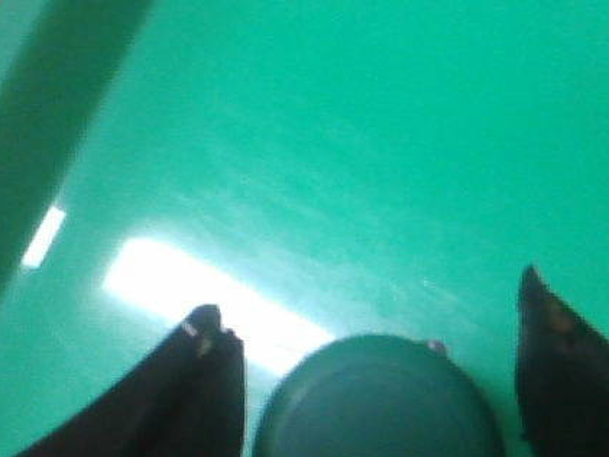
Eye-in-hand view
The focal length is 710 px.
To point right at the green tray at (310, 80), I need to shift 0.019 m left and 0.019 m up.
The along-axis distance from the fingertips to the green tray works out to 0.103 m.
